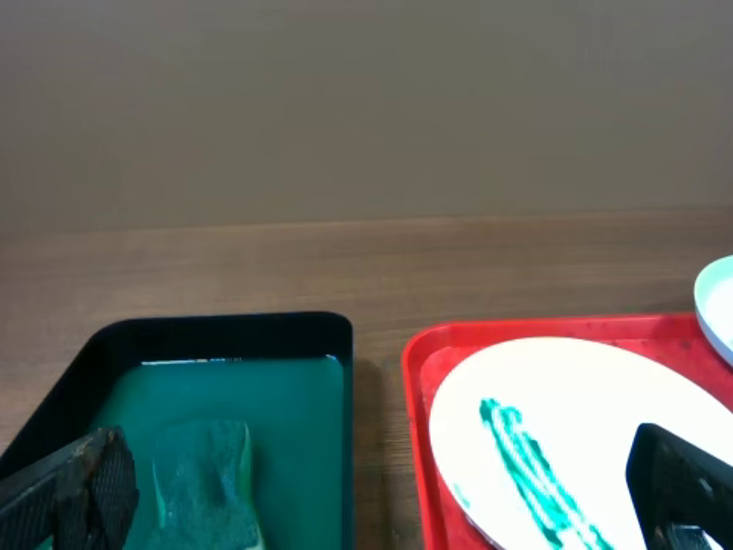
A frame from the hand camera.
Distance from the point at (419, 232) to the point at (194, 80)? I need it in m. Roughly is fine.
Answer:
It comes to 0.29 meters.
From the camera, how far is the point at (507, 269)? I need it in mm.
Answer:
About 498 millimeters from the camera.
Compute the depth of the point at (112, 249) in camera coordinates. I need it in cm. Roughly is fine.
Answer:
56 centimeters.
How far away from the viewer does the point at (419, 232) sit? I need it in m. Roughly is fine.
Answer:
The depth is 0.58 meters.
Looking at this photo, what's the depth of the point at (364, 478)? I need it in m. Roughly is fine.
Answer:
Approximately 0.29 meters.
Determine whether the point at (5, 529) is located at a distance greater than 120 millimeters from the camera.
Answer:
Nope.
